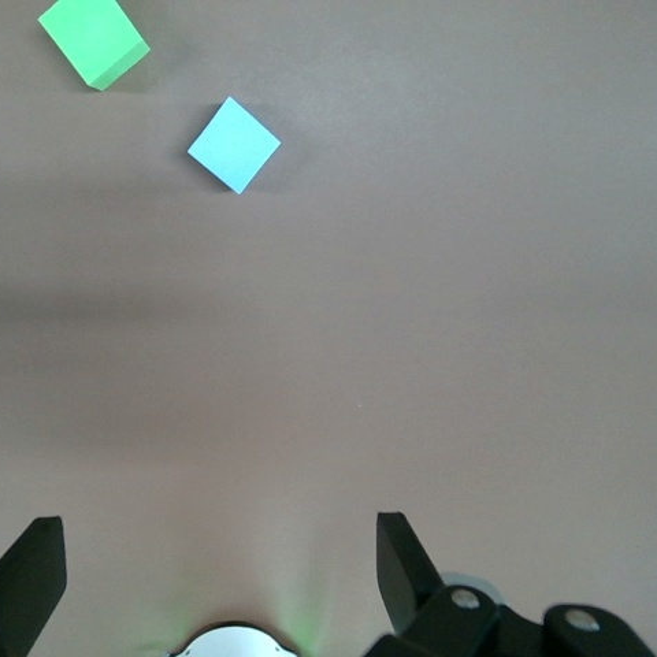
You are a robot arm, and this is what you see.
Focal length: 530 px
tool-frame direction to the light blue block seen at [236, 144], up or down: up
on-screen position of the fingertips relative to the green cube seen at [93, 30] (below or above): below
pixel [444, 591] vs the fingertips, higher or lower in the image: lower
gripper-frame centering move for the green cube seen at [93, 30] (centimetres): 11.9 to the left; 27.2 up
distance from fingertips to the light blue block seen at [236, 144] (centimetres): 37.8
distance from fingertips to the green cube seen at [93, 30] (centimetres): 42.2
